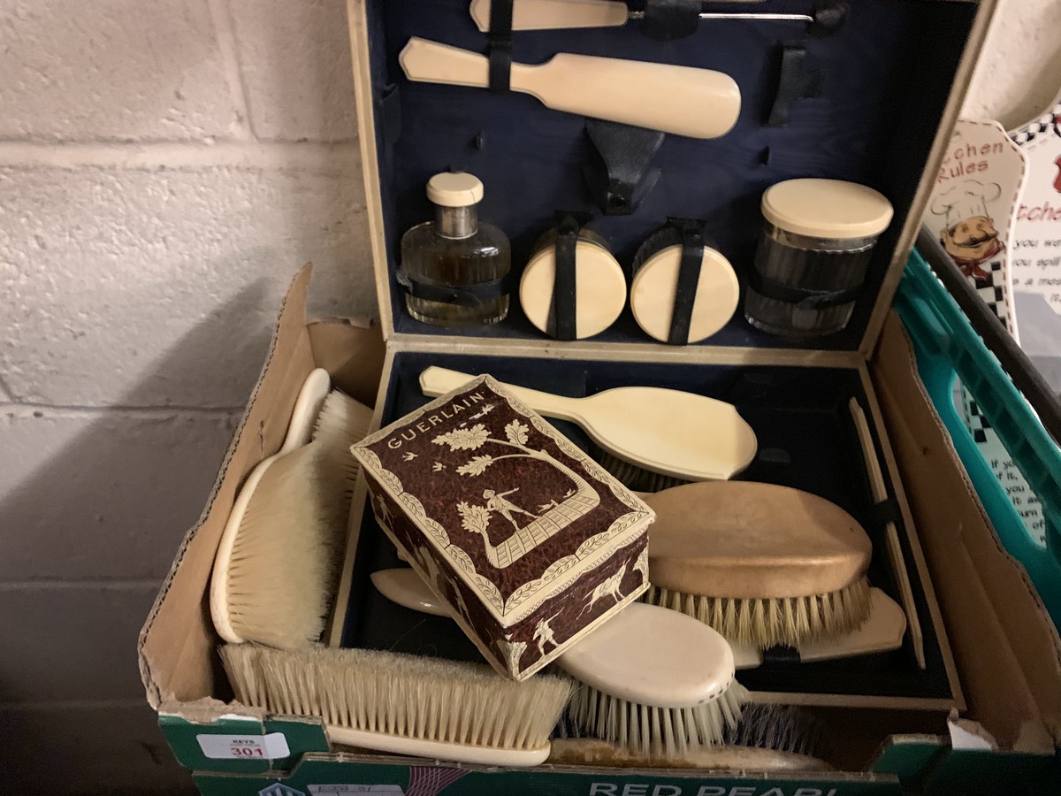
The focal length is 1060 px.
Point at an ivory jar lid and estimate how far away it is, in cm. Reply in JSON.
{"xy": [827, 208], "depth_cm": 66.6}
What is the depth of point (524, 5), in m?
0.62
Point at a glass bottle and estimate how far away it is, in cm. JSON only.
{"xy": [455, 259], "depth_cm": 69.6}
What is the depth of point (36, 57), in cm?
64.6
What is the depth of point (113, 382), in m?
0.79
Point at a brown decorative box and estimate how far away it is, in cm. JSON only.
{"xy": [506, 522], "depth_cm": 56.1}
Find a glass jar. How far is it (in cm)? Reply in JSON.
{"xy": [812, 255], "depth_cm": 67.8}
